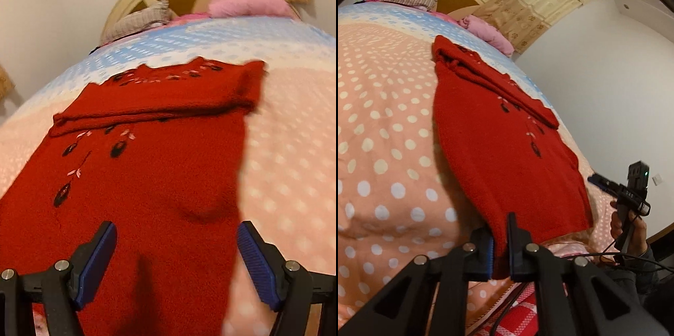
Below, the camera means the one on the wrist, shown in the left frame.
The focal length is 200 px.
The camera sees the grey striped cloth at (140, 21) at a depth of 138 cm.
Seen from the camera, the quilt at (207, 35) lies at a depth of 66 cm.
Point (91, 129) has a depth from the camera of 31 cm.
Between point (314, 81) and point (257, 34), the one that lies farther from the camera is point (257, 34).
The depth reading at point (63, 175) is 24 cm.
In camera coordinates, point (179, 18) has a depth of 139 cm.
